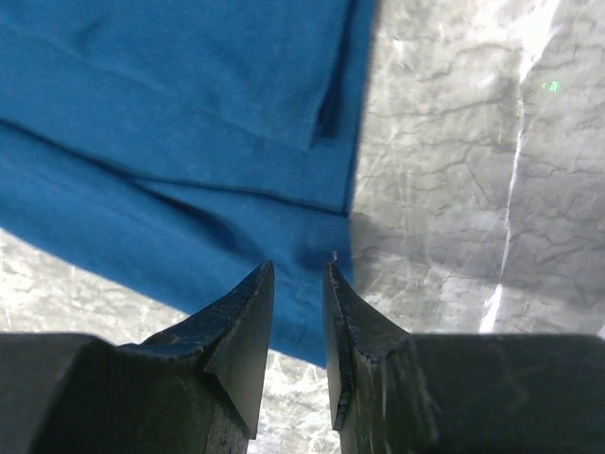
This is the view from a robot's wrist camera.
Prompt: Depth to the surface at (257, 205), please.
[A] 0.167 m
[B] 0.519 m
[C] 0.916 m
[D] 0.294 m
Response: [A] 0.167 m

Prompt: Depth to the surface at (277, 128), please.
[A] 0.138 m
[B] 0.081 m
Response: [A] 0.138 m

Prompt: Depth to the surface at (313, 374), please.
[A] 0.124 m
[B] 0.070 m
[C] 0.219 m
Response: [C] 0.219 m

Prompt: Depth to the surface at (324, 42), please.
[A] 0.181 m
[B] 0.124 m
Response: [B] 0.124 m

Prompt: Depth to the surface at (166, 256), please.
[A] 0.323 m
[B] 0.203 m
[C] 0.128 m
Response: [B] 0.203 m

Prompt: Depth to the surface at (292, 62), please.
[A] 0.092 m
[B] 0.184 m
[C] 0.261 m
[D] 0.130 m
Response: [D] 0.130 m

